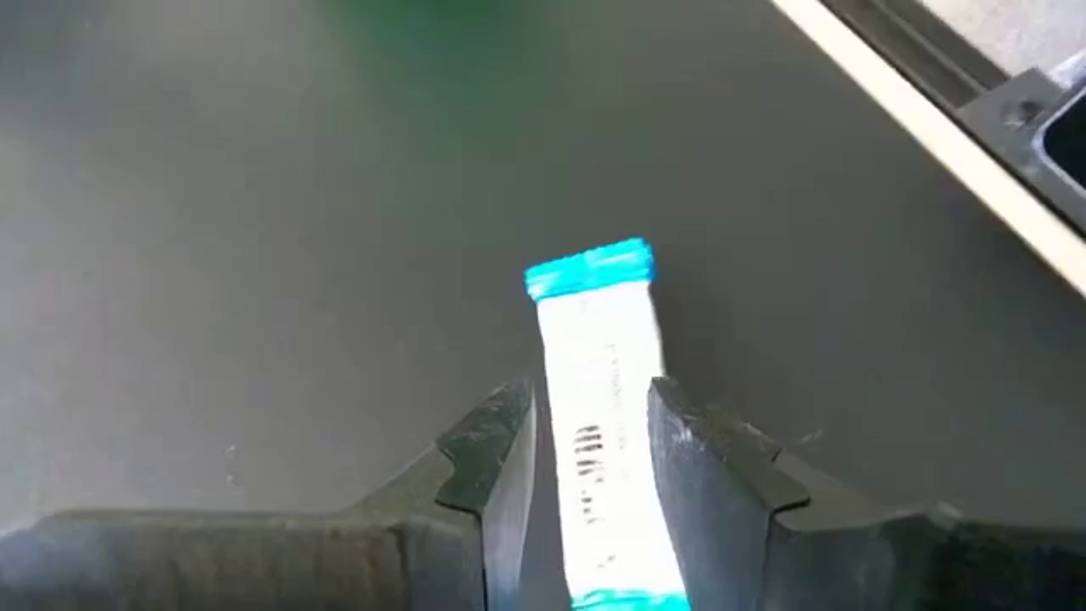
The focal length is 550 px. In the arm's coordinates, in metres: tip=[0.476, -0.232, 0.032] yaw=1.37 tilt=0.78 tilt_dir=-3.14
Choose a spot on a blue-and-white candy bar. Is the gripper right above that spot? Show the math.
Blue-and-white candy bar: at (598, 423)
Where the gripper would land: (608, 426)
Gap right in the picture ≈ -0.002 m
Gap up in the picture ≈ 0.001 m
Picture right, in the arm's axes = (cos(yaw), sin(yaw)) = (cos(1.37), sin(1.37)) = (0.199, 0.980)
Picture up, in the arm's axes = (-sin(yaw), cos(yaw)) = (-0.980, 0.199)
Move = gap right · picture right + gap up · picture up = -0.002 · (0.199, 0.980) + 0.001 · (-0.980, 0.199) = (-0.001, -0.002) m
Goal = tip + move = (0.476, -0.232) + (-0.001, -0.002) = (0.475, -0.234) m
Length of the move = √((-0.001)² + (-0.002)²) = 0.002 m
Lined up (within 0.02 m)? 0.002 < 0.02, so yes
